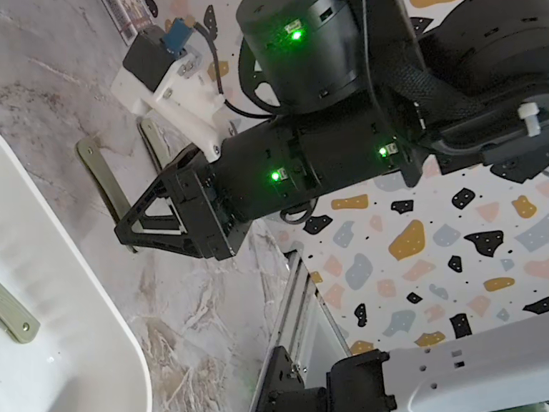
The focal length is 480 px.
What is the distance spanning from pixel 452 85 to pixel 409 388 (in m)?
0.303

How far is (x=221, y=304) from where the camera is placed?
576mm

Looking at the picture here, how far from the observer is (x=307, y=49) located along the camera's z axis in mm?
266

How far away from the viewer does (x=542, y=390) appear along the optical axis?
472 millimetres

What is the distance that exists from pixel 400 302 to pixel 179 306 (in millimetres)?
468

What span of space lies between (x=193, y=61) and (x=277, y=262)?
46.9cm

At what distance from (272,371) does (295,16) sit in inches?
17.74

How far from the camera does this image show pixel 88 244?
0.402 meters

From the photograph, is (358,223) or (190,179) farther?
(358,223)

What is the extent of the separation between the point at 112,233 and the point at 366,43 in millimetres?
268

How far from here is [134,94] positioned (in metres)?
0.323

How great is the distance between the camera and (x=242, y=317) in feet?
2.003

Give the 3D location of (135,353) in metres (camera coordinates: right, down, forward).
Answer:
(-0.094, 0.096, 0.318)

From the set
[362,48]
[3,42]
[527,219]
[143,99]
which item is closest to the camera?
[362,48]

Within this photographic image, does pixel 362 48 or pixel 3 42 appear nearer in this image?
pixel 362 48

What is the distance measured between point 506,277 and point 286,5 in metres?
0.672

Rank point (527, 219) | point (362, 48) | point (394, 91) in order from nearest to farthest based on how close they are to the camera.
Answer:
1. point (362, 48)
2. point (394, 91)
3. point (527, 219)

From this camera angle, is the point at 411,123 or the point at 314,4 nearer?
the point at 314,4

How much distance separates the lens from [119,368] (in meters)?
0.321

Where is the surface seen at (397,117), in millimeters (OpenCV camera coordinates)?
(60, -43, 305)

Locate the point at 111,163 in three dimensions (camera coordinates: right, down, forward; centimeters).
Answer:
(-16.3, -4.2, 47.4)

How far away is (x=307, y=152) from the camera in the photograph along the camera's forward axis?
0.316 meters

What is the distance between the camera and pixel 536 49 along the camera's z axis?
0.284 meters
